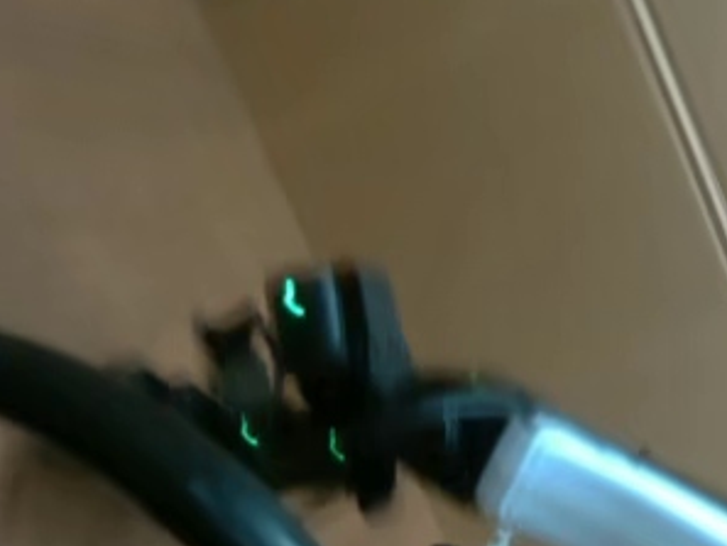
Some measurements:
| lens-to-surface at [522, 366] distance | 88.1 cm |
| 3D distance between the surface at [155, 162] and the surface at [432, 13] | 32.5 cm |
| true distance the surface at [52, 510] to the surface at [522, 366] | 51.9 cm |
| direct distance the surface at [669, 456]–the surface at [517, 520] | 52.8 cm |
| farther of the surface at [155, 162] and the surface at [500, 503] | the surface at [155, 162] |
| estimated depth of the surface at [517, 520] | 38.4 cm |
| depth of the surface at [52, 510] | 52.1 cm |
